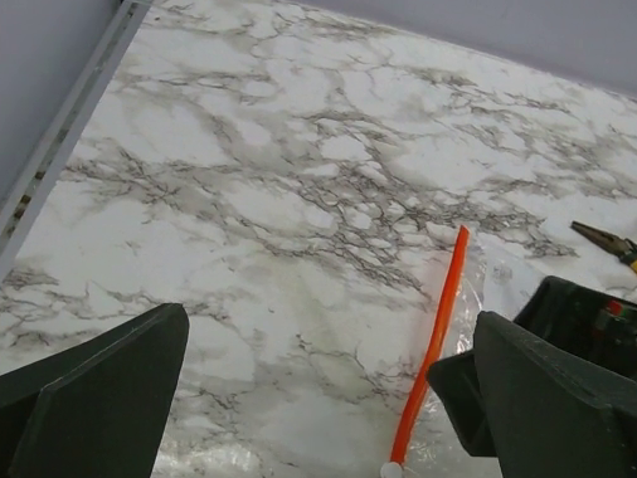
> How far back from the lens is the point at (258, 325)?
43.0 centimetres
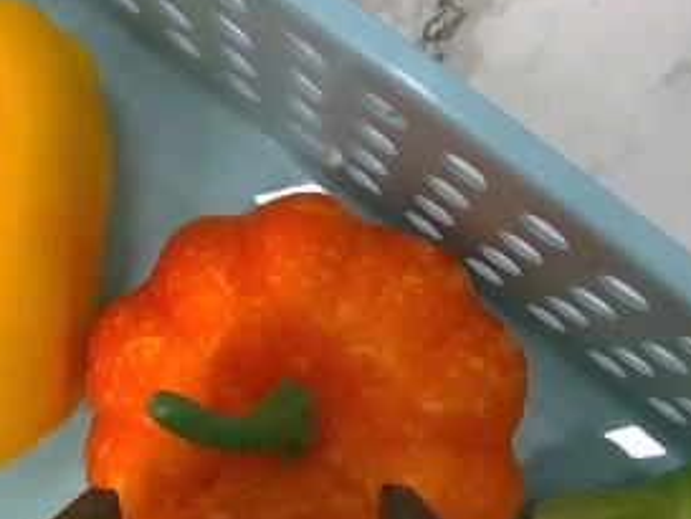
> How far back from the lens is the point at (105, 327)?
17.0 centimetres
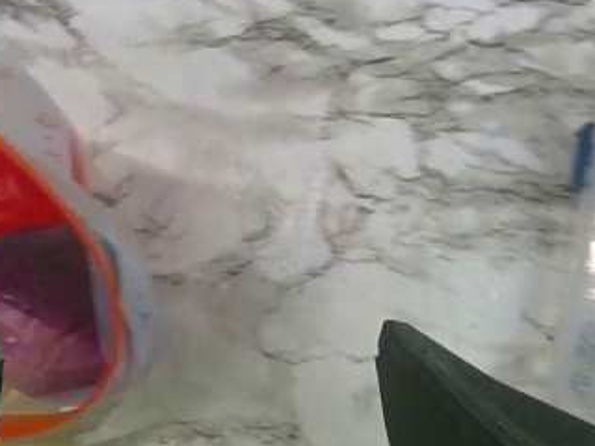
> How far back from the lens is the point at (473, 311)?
34.9 centimetres
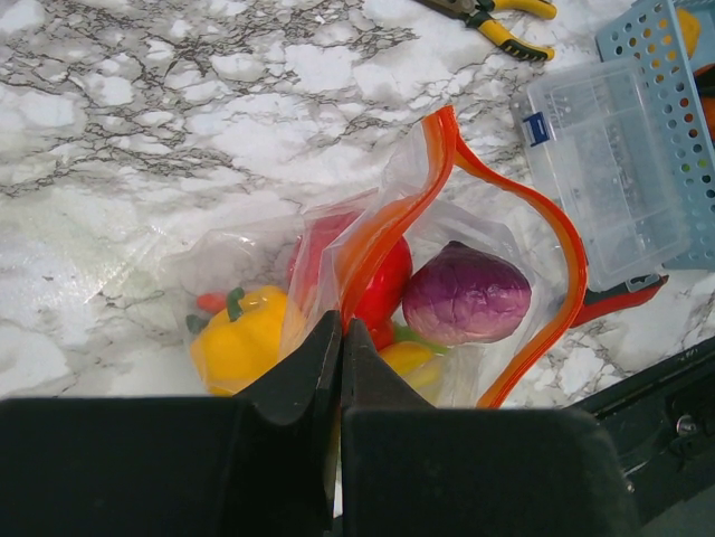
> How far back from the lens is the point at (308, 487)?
6.6 centimetres
